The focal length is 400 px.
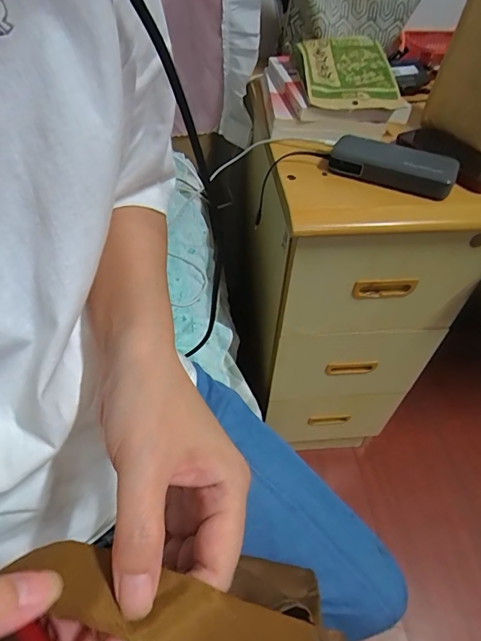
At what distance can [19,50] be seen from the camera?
0.572 ft

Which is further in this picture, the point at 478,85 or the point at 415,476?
the point at 415,476

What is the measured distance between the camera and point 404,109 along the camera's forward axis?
2.117ft

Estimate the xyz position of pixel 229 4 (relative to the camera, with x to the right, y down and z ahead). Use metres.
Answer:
(-0.020, -0.589, 0.753)

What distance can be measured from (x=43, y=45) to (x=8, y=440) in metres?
0.210

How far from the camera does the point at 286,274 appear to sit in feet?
1.950

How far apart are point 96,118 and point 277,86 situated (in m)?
0.593

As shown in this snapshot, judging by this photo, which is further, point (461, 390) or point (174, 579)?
point (461, 390)

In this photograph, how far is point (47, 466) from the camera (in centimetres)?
27.1

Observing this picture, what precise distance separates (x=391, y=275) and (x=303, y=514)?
345mm

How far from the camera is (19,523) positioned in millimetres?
278

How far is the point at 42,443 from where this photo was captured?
24.2 cm

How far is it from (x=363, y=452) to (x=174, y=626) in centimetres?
104.9

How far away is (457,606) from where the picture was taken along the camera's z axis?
0.845 m

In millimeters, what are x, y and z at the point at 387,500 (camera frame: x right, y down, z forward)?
(366, 451, 1011)

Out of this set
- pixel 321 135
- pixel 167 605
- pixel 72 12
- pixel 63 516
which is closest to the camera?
pixel 167 605

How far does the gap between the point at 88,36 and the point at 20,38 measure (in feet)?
0.094

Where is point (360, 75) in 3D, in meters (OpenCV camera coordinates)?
(0.196, -0.399, 0.659)

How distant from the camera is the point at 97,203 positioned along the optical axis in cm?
21.1

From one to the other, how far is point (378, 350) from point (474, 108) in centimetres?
45.8

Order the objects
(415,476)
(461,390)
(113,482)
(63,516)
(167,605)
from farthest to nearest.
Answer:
(461,390) → (415,476) → (113,482) → (63,516) → (167,605)

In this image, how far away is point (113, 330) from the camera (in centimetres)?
24.1

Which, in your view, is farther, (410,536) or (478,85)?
(410,536)
